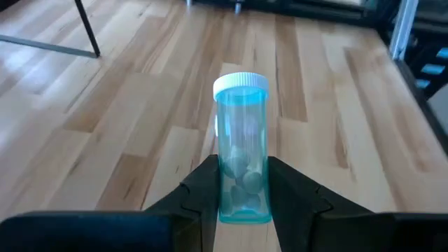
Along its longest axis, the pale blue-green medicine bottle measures 62 mm.
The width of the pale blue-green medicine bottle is 21 mm.
